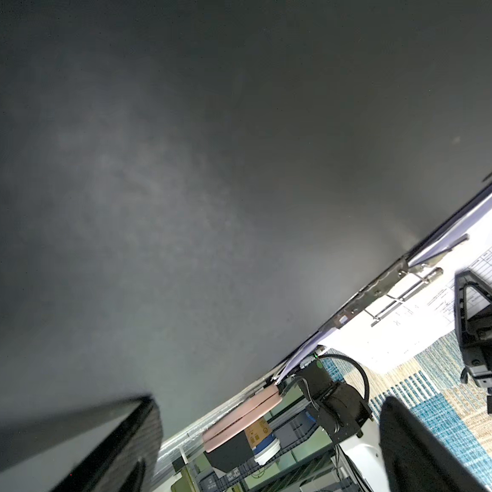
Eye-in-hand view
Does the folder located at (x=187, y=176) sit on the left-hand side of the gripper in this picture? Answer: yes
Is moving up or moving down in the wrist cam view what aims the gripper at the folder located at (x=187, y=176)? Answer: up
